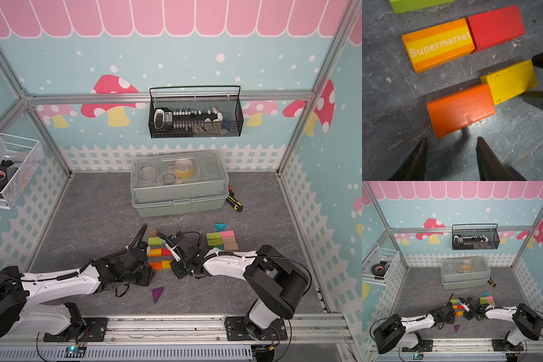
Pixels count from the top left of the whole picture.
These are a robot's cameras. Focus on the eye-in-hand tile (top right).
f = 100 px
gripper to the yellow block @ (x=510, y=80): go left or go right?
right
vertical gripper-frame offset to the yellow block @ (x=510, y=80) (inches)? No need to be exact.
2 up
